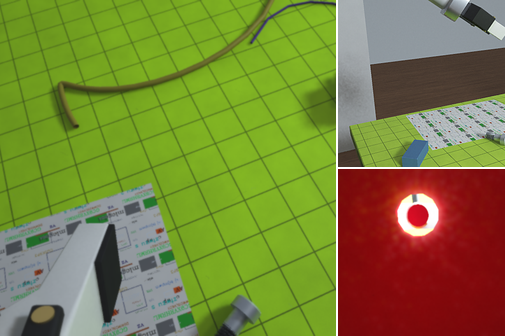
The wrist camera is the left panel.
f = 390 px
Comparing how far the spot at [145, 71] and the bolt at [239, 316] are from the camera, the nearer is the bolt at [239, 316].
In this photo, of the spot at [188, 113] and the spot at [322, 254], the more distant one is the spot at [188, 113].
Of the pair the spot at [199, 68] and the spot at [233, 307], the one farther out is the spot at [199, 68].
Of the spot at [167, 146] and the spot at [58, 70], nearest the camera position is the spot at [167, 146].
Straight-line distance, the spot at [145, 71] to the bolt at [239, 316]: 30.2 cm.
